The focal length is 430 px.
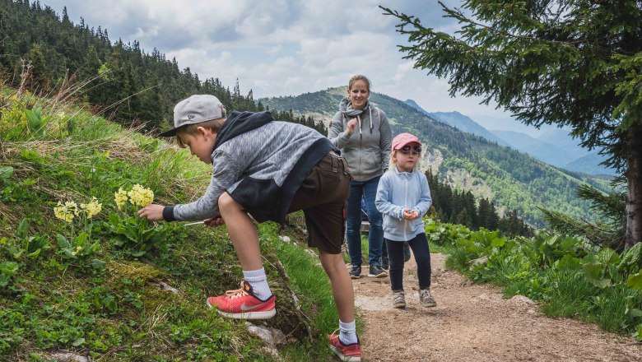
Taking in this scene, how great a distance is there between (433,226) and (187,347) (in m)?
9.91

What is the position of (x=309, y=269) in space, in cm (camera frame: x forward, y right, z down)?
(505, -14, 104)

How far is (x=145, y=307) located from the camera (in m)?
2.60

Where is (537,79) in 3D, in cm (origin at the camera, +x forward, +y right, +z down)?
(743, 374, -175)

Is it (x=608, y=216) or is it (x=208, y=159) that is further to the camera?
(x=608, y=216)

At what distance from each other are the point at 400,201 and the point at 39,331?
145 inches

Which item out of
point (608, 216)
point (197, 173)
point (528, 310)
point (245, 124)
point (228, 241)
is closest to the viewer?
point (245, 124)

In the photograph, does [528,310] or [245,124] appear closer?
[245,124]

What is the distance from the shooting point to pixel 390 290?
18.8ft

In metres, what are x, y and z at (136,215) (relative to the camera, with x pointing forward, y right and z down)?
(3.29, -1.41, 0.27)

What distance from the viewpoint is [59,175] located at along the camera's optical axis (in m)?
3.66

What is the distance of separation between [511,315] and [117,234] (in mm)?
3971

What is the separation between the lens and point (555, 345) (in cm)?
379

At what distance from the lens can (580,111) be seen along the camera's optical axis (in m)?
7.82

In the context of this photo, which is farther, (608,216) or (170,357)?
(608,216)

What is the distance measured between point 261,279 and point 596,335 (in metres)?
3.37

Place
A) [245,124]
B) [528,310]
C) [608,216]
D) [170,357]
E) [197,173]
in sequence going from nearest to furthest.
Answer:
[170,357] < [245,124] < [528,310] < [197,173] < [608,216]

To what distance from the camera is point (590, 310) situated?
14.9ft

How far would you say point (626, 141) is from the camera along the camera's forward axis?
23.4ft

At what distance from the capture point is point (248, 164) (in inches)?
108

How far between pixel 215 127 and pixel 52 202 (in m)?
1.50

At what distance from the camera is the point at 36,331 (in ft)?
6.87

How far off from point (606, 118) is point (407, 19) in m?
4.13
